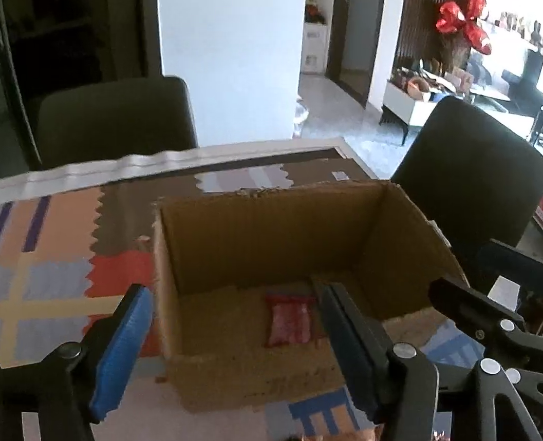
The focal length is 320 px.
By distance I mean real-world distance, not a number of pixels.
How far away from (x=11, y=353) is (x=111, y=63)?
4.756ft

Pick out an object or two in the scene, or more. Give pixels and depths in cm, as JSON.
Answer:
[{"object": "red snack packet", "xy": [289, 319], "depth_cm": 33.4}, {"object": "open cardboard box", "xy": [405, 234], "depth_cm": 29.8}]

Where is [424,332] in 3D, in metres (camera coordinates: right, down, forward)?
(0.129, 0.093, 0.228)

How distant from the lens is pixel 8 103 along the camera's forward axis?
1047mm

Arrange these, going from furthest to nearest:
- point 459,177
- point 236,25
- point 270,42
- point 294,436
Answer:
point 270,42 > point 236,25 > point 459,177 > point 294,436

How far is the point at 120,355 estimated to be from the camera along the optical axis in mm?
83

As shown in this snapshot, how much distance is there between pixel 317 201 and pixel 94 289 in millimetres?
293

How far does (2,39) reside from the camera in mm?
835

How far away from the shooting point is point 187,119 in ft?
2.22

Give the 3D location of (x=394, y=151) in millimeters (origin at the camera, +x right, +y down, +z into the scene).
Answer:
(944, -508, 2228)

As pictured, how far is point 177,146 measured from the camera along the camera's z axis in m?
0.69

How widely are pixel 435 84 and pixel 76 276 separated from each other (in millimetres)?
2502

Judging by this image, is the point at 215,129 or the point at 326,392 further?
the point at 215,129

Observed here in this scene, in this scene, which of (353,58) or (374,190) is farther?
(353,58)

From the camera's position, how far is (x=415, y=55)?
2154mm

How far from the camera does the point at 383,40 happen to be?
2.22 meters

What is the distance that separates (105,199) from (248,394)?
40.0 centimetres

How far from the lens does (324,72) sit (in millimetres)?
3384
